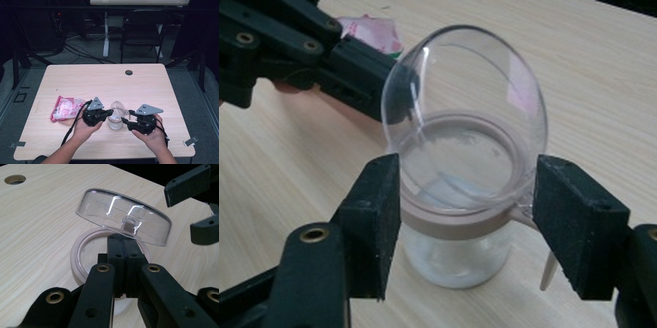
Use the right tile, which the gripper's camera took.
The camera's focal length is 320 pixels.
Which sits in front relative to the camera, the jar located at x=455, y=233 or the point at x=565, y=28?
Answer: jar located at x=455, y=233
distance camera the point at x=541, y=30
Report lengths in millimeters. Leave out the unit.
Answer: 431
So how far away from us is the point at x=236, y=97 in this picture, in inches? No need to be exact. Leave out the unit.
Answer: 6
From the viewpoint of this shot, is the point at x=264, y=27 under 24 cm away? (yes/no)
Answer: Yes.
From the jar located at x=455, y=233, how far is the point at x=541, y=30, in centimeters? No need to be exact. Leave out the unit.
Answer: 37
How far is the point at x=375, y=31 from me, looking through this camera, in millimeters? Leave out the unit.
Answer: 312
